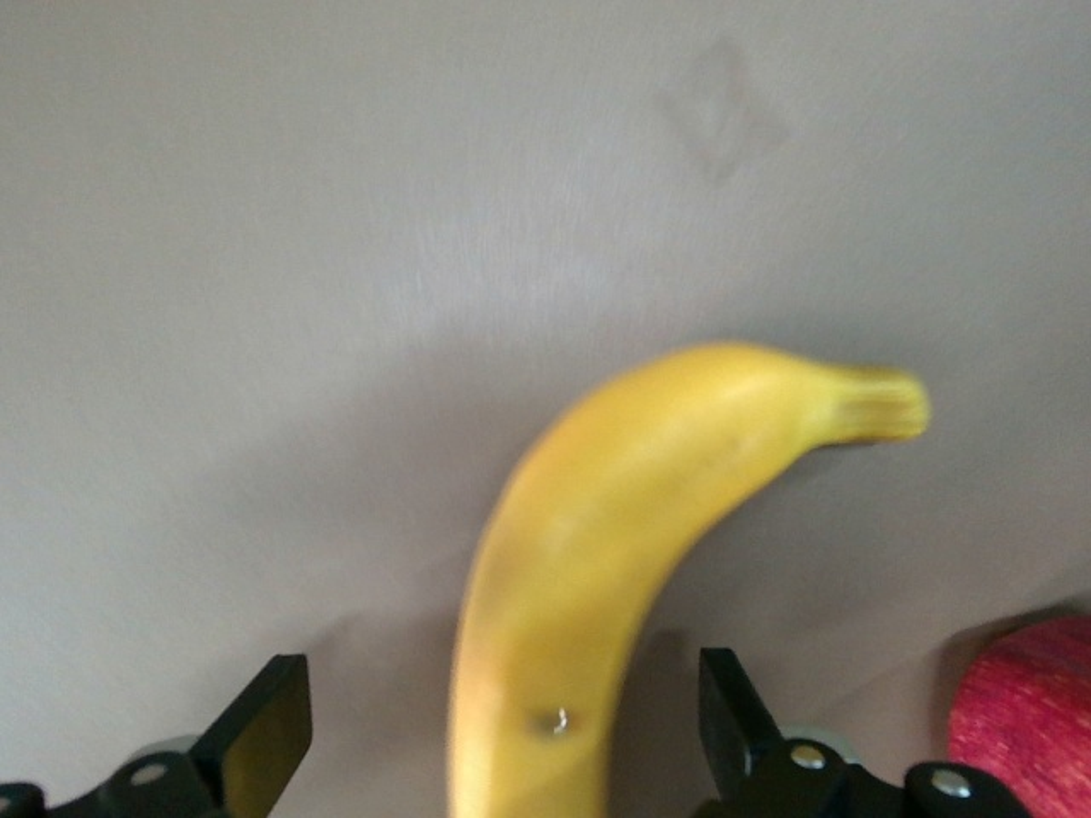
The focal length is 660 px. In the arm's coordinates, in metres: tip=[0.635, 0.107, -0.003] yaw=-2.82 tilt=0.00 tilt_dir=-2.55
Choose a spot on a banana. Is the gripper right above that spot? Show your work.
Banana: pixel (638, 469)
Going straight down, the gripper lands at: (509, 666)
Error right in the image: about 0.028 m
Error up in the image: about 0.054 m
Image right, in the arm's axes = (cos(yaw), sin(yaw)) = (cos(-2.82), sin(-2.82)) = (-0.949, -0.316)
Image up, in the arm's axes = (-sin(yaw), cos(yaw)) = (0.316, -0.949)
Move = error right * image right + error up * image up = 0.028 * (-0.949, -0.316) + 0.054 * (0.316, -0.949) = (-0.010, -0.060) m
Target = tip + move = (0.635, 0.107) + (-0.010, -0.060) = (0.625, 0.047) m
Distance to move = sqrt((-0.010)^2 + (-0.060)^2) = 0.061 m
Lined up (within 0.02 m)? 0.061 >= 0.02, so no
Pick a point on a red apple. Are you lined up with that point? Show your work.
Red apple: pixel (1020, 714)
Going straight down, the gripper lands at: (509, 666)
Error right in the image: about 0.113 m
Error up in the image: about -0.004 m
Image right, in the arm's axes = (cos(yaw), sin(yaw)) = (cos(-2.82), sin(-2.82)) = (-0.949, -0.316)
Image up, in the arm's axes = (-sin(yaw), cos(yaw)) = (0.316, -0.949)
Move = error right * image right + error up * image up = 0.113 * (-0.949, -0.316) + (-0.004) * (0.316, -0.949) = (-0.109, -0.032) m
Target = tip + move = (0.635, 0.107) + (-0.109, -0.032) = (0.526, 0.075) m
Distance to move = sqrt((-0.109)^2 + (-0.032)^2) = 0.114 m
Lined up (within 0.02 m)? 0.114 >= 0.02, so no
